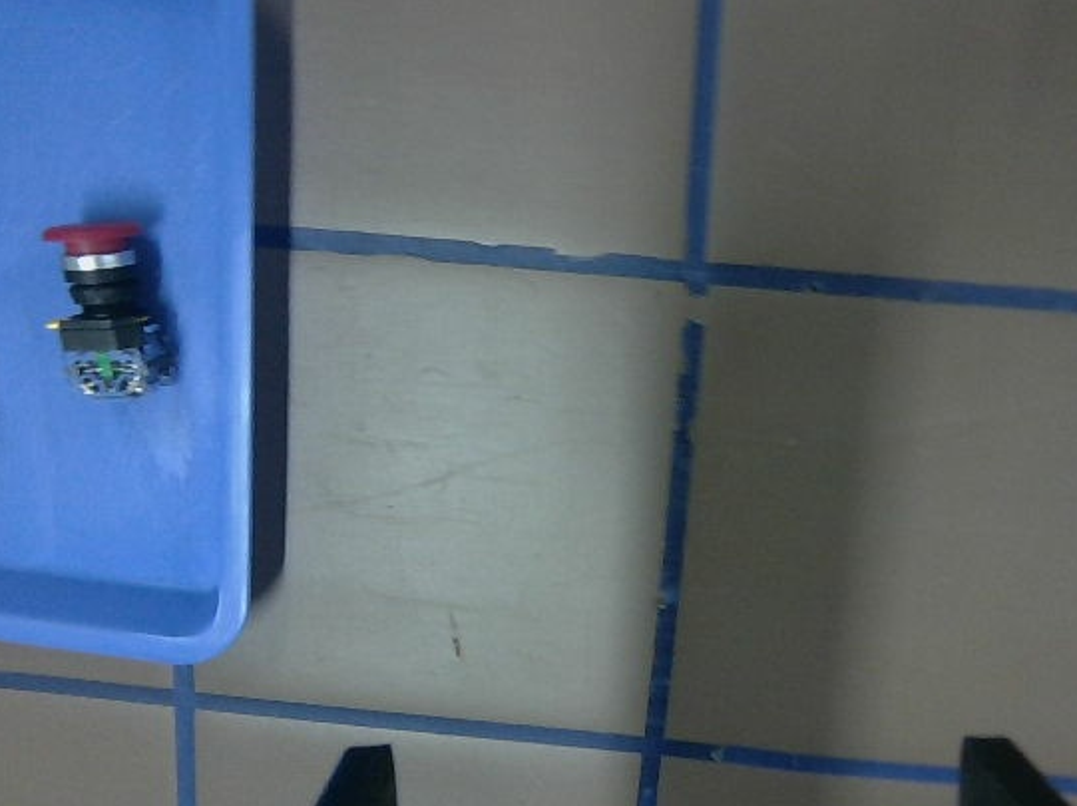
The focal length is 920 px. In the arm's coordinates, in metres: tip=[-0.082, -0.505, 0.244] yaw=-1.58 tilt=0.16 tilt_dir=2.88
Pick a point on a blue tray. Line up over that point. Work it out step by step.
Blue tray: pixel (104, 92)
Spot straight below the gripper: (650, 415)
Offset right in the picture ≈ -0.221 m
Offset up in the picture ≈ 0.136 m
Picture right, in the arm's axes = (cos(yaw), sin(yaw)) = (cos(-1.58), sin(-1.58)) = (-0.009, -1.000)
Picture up, in the arm's axes = (-sin(yaw), cos(yaw)) = (1.000, -0.009)
Move = offset right × picture right + offset up × picture up = -0.221 × (-0.009, -1.000) + 0.136 × (1.000, -0.009) = (0.138, 0.220) m
Goal = tip + move = (-0.082, -0.505) + (0.138, 0.220) = (0.056, -0.285) m
Distance to move = √(0.138² + 0.220²) = 0.260 m
Lined up before the move (within 0.02 m)? 0.260 ≥ 0.02, so no
